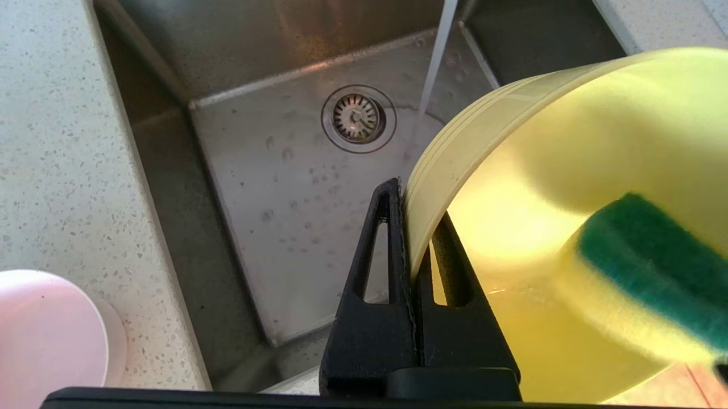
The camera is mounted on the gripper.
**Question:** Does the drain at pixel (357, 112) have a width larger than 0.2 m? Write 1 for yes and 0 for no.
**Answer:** 0

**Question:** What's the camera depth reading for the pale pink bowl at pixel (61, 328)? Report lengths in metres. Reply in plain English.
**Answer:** About 0.264 m from the camera.

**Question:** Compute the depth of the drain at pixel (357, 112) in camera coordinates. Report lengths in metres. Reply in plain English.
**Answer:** I'd estimate 0.578 m.

